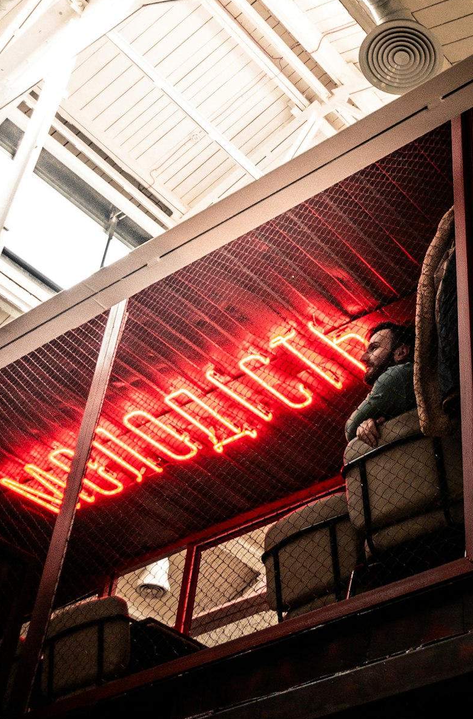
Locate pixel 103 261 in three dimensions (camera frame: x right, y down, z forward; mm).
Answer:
(-1586, -1171, 10093)

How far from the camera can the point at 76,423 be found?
6.35 m

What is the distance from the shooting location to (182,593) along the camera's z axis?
20.5 ft

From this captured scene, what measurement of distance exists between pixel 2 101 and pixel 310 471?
10.9 ft

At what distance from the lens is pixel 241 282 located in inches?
206

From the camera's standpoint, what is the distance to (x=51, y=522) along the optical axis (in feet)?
23.4

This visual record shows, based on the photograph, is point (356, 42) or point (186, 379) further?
point (356, 42)

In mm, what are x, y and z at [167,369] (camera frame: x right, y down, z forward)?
(-483, 70, 5897)

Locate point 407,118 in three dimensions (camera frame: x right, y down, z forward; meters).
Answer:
(0.70, -0.98, 3.41)

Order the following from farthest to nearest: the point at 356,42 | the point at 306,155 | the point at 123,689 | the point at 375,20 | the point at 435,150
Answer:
the point at 356,42, the point at 375,20, the point at 435,150, the point at 306,155, the point at 123,689

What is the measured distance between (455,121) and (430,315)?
2.66 feet

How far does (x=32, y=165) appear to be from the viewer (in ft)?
20.8

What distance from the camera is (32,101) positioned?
953cm

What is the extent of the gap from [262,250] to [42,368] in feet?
6.10

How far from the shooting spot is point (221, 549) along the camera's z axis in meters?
8.09

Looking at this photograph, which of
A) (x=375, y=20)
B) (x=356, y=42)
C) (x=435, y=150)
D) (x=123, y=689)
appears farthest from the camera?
(x=356, y=42)

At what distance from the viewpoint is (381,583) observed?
320cm

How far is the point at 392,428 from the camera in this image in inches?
132

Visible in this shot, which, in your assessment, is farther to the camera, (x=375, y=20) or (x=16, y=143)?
(x=16, y=143)

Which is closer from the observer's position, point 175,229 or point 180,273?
point 175,229

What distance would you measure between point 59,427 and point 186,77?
5.29m

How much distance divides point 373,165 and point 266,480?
2.71 meters

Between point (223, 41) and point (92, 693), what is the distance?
838 cm
